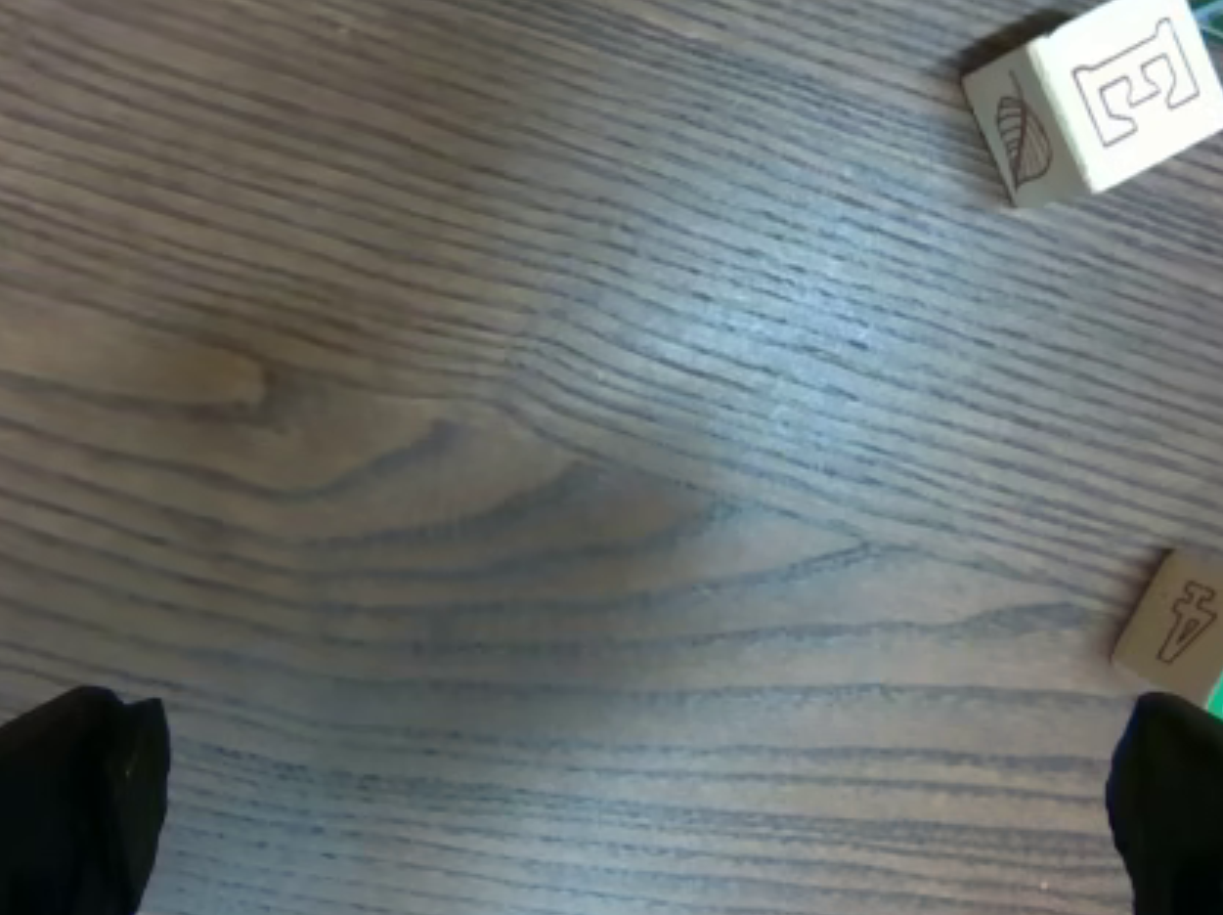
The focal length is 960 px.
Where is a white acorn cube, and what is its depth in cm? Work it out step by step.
Pixel: (1098, 101)
Edges: (1063, 27), (1137, 174)
Apparent size = sqrt((1137 - 1063)^2 + (174 - 27)^2) = 165 px
Real size: about 3.0 cm
Distance = focal length * real size / apparent size = 960 * 3.0 / 165 = 17.5 cm
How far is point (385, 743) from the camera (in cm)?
20.5
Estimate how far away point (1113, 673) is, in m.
0.21
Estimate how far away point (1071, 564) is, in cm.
21.2
